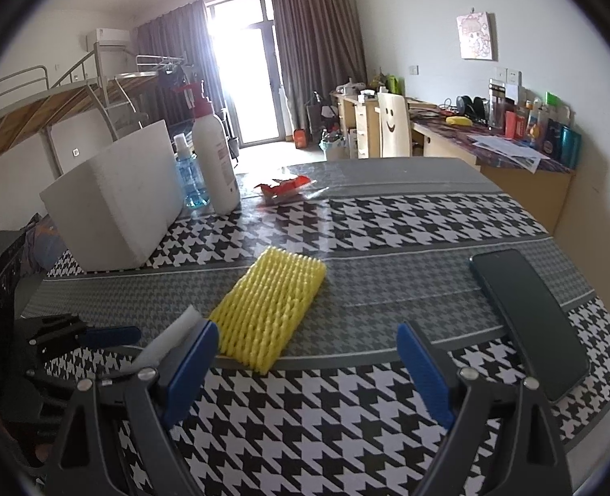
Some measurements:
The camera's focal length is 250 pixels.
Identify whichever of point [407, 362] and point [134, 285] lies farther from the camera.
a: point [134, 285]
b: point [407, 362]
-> a: point [134, 285]
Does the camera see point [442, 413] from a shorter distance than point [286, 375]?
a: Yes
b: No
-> a: Yes
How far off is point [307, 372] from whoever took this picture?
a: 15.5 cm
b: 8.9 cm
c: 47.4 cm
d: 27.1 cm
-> a: 15.5 cm
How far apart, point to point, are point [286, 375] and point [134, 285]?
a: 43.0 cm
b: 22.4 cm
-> b: 22.4 cm
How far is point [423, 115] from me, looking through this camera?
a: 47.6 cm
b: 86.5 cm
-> b: 86.5 cm
